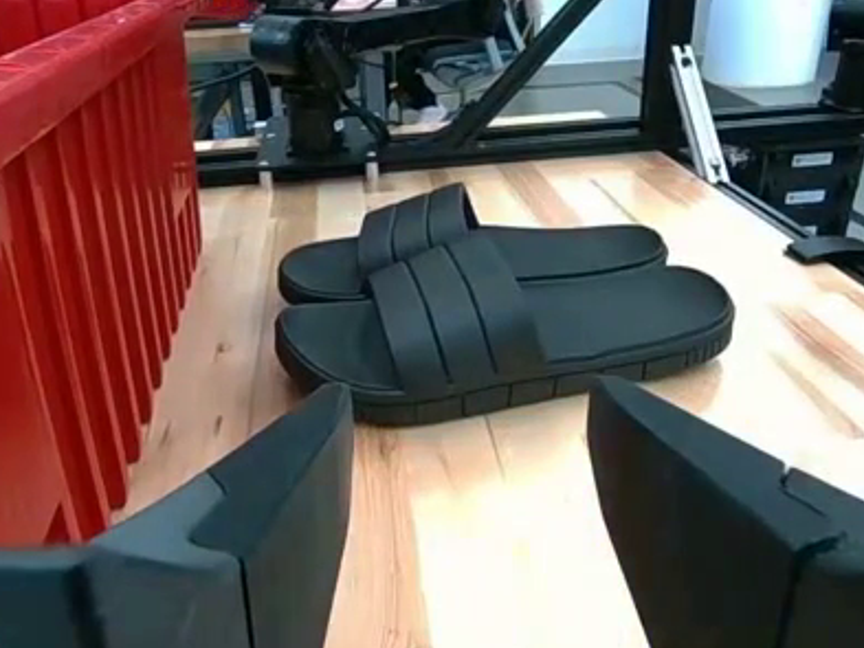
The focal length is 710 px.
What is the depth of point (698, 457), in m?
0.077
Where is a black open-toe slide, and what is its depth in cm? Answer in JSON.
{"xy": [467, 341], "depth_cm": 36.2}
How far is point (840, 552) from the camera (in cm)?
5.8
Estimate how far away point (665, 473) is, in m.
0.081
